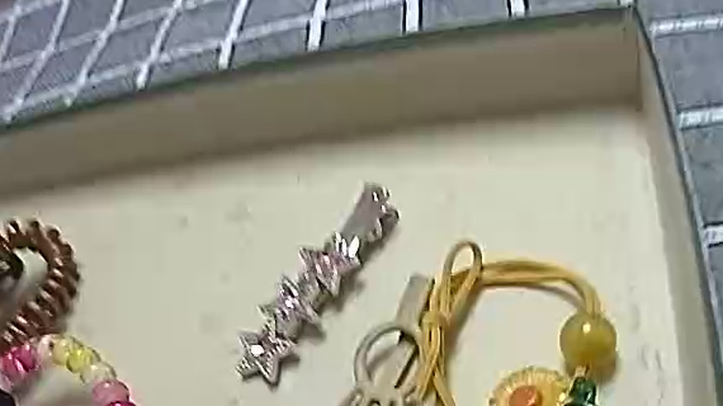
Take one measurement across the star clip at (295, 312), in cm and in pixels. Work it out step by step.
Actual size ≈ 6.4 cm
Edges: (246, 380), (384, 190)
Apparent size = √((384 − 246)² + (380 − 190)²) = 235 px
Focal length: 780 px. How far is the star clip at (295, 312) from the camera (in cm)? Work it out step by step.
Depth = focal length × actual size ÷ apparent size = 780 × 6.4 ÷ 235 = 21.2 cm
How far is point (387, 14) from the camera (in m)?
0.29
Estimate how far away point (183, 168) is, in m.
0.26
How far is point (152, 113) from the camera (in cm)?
25.0
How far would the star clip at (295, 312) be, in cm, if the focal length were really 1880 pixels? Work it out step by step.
Depth = focal length × actual size ÷ apparent size = 1880 × 6.4 ÷ 235 = 51.2 cm
